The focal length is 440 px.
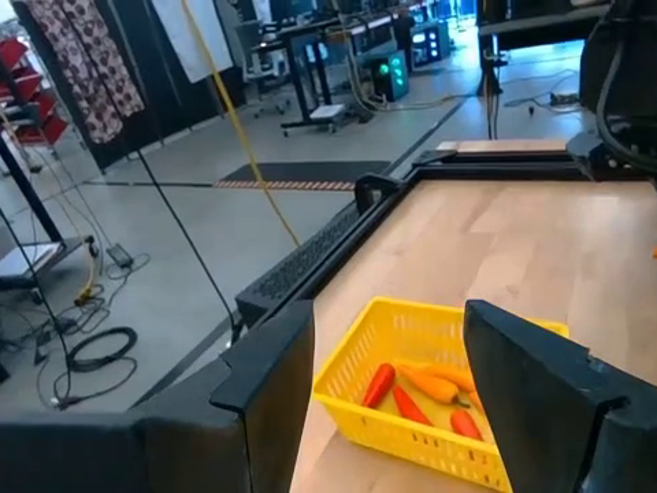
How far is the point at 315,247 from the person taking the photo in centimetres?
114.4

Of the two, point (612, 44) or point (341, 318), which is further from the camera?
point (341, 318)

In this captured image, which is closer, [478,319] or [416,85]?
[478,319]

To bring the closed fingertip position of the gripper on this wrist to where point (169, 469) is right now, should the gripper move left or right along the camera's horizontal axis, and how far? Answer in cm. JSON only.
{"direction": "left", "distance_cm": 2.9}

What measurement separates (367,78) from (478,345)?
490.1cm

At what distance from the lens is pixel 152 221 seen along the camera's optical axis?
3.30 m

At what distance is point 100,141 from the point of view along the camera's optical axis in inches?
184.42

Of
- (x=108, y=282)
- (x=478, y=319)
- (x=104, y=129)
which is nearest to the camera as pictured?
(x=478, y=319)

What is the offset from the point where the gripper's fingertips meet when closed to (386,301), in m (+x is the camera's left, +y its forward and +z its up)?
(-0.032, 0.253, -0.025)

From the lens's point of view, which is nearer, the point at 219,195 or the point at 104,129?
the point at 219,195

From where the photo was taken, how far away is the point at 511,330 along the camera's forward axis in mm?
85

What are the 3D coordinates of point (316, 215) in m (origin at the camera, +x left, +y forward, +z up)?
(0.067, 2.692, 0.186)

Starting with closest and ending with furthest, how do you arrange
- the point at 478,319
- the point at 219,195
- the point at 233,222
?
the point at 478,319 < the point at 233,222 < the point at 219,195

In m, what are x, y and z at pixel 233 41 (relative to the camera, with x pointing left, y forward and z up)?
(1.076, 5.100, 2.328)

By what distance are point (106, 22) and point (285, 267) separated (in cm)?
468.8

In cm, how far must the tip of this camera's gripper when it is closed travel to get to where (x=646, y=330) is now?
34.0

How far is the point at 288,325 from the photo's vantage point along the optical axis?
0.09 m

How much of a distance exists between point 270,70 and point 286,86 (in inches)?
11.97

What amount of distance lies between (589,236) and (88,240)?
306.3cm

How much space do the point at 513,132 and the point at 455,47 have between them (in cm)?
259.4

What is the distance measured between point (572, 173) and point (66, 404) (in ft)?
6.27

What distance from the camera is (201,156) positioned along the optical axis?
4.56m

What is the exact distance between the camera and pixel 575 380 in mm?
65

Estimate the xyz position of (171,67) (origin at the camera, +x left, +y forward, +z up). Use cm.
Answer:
(178.7, 515.7, 204.4)

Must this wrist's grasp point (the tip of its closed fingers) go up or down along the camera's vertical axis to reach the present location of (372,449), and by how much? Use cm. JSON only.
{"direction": "down", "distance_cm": 12.4}

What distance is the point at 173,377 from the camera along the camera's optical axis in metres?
1.74

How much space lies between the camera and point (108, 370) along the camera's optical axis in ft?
6.15
